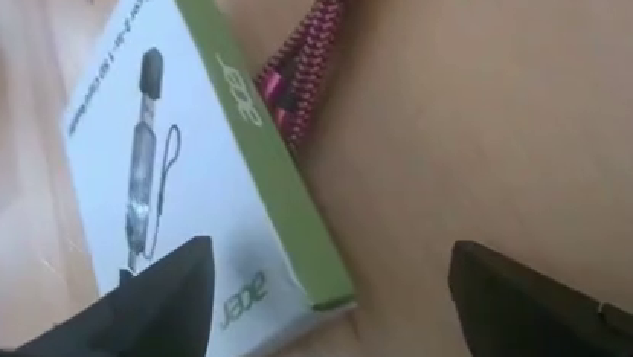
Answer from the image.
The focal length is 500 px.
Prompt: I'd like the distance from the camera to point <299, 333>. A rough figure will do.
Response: 11 centimeters.

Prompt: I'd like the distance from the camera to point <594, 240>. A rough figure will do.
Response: 10 centimeters.

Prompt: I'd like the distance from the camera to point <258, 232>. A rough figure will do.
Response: 11 centimeters.

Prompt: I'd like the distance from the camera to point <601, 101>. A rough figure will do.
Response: 10 centimeters.

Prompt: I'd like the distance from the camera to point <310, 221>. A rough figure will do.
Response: 11 centimeters.

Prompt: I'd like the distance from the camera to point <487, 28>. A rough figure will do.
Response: 12 centimeters.

